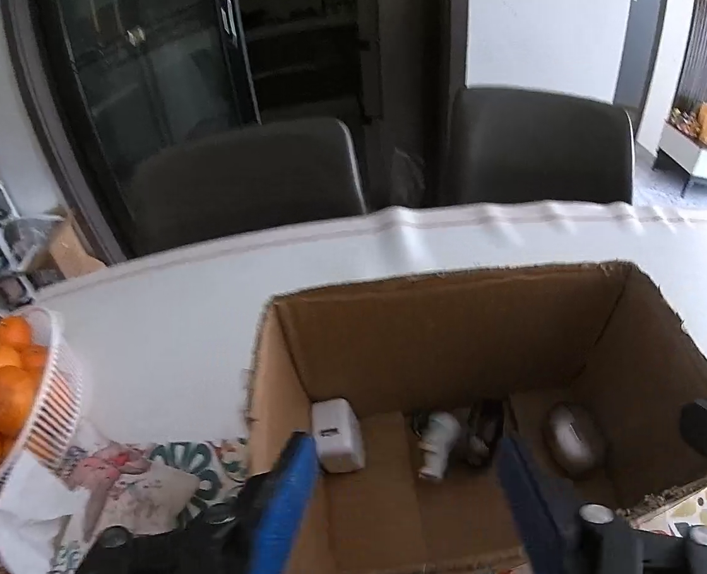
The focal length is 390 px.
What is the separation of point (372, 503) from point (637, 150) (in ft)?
10.38

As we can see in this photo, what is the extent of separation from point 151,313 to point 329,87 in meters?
2.98

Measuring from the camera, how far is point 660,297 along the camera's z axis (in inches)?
7.09

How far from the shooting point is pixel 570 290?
0.22 metres

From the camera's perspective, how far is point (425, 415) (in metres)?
0.30

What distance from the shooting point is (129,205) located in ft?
4.85

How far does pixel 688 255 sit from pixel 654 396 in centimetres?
40.0

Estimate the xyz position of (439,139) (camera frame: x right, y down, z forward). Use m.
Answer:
(0.321, -0.597, 1.450)

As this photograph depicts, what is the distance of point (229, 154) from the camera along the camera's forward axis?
21.10 inches

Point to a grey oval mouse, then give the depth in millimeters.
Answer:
[577,440], 236 millimeters

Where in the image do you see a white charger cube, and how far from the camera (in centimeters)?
[336,437], 25.3 centimeters

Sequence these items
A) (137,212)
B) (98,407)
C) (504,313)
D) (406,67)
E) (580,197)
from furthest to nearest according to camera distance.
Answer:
(406,67) > (580,197) > (137,212) > (98,407) > (504,313)

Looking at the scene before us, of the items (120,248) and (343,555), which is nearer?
(343,555)

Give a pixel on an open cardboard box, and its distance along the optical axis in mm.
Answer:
(450,286), 213 mm

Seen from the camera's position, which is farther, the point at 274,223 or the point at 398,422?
the point at 274,223

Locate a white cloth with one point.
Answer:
(33,519)

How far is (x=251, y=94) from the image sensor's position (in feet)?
4.03

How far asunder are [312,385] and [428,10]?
4.576ft

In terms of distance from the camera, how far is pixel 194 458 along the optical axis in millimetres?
309

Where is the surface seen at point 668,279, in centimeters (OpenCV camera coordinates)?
(40.9, -2.7, 38.9)

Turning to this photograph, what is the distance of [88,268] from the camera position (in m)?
1.45
